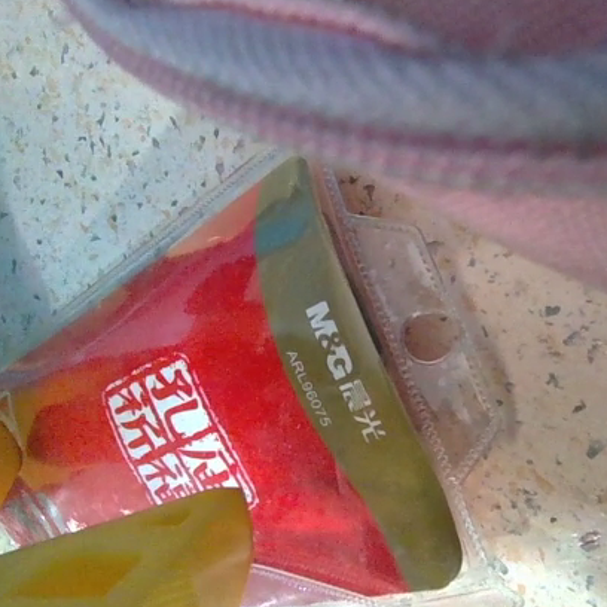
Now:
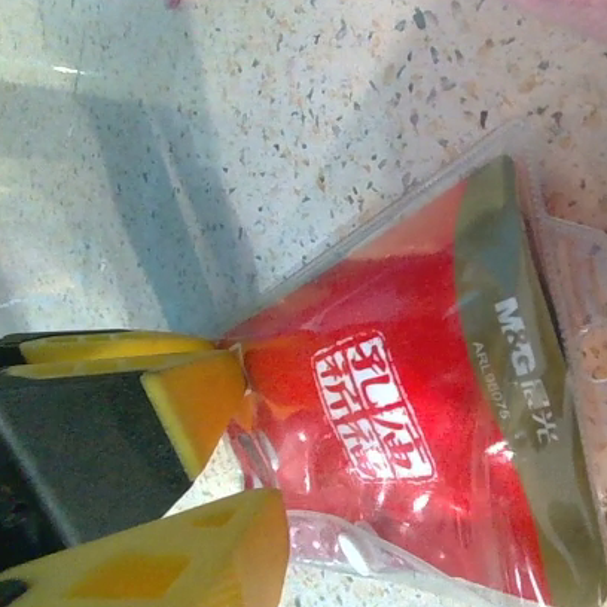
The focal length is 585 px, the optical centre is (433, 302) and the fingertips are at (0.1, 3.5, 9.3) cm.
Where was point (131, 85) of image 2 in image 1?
out of view
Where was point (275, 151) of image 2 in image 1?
[58, 177]
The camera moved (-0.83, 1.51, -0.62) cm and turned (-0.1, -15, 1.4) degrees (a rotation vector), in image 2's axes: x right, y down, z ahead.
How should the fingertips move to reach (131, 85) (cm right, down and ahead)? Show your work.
Same point in image 1: out of view, so can't triangulate
Estimated depth ~ 23.3 cm
Right of the camera ~ -12.2 cm
Down from the camera ~ -8.7 cm
From the fingertips = (right, down, depth) - fingertips = (-12.2, -8.7, 23.3) - (0.1, 3.5, 9.3) = (-12.3, -12.2, 14.0) cm
Would closing now pinch that exact spot? no
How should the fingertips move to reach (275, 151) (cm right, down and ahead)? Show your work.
Same point in image 1: (58, 177)
Lens distortion: small
Without the rotation = (58, 177) rotated by (0.1, 15, -1.4) degrees = (244, 197)
Disparity in y = 197 - 151 = 46 px
Pixels from centre = 197 - 302 = -105 px
Depth = (focal length * move down - pixels from centre * move ahead) / disparity = (585 * 1.51 - (-105) * (-0.62)) / 46 = (883.35 - 65.1) / 46 = 818.25 / 46 = 17.8 cm
Right of the camera = (x - centre x) * depth / focal length = (275 - 433) * 17.8 / 585 = -4.8 cm
Down from the camera = (y - centre y) * depth / focal length = (151 - 302) * 17.8 / 585 = -4.6 cm
From the fingertips = (right, down, depth) - fingertips = (-4.8, -4.6, 17.8) - (0.1, 3.5, 9.3) = (-4.9, -8.1, 8.5) cm
Would closing now pinch that exact spot? no
